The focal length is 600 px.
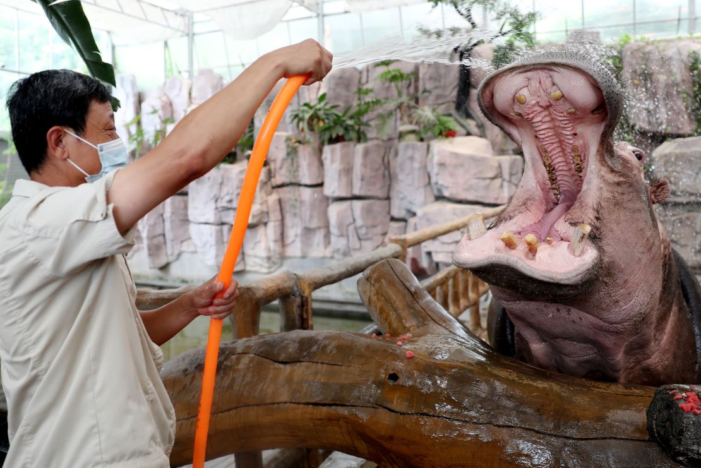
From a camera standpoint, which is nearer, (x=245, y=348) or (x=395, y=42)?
(x=245, y=348)

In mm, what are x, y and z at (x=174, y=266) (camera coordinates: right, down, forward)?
(-3756, 701, 12781)

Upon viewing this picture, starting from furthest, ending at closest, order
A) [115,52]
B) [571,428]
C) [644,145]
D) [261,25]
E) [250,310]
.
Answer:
[115,52] → [261,25] → [644,145] → [250,310] → [571,428]

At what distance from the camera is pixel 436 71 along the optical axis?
11172 millimetres

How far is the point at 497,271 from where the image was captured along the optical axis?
125 centimetres

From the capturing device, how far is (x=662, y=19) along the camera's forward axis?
9.29 metres

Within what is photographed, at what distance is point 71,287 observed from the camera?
3.04 feet

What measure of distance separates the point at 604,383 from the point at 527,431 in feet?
0.74

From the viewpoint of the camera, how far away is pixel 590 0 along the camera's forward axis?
235 inches

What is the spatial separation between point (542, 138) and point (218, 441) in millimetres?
1035

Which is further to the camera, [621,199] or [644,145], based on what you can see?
[644,145]

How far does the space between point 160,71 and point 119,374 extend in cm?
1535

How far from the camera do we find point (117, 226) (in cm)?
85

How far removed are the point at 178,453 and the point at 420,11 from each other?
458 inches

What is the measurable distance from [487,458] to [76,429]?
708mm

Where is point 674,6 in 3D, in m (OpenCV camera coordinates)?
(4.98, -3.49, 9.19)

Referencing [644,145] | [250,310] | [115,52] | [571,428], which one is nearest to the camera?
[571,428]

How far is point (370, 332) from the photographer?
293 cm

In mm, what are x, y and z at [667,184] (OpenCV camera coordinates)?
(890, -138, 1678)

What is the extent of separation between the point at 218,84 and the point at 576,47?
12.3m

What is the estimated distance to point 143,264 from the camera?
12891 mm

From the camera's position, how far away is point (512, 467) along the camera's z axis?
1.07 meters
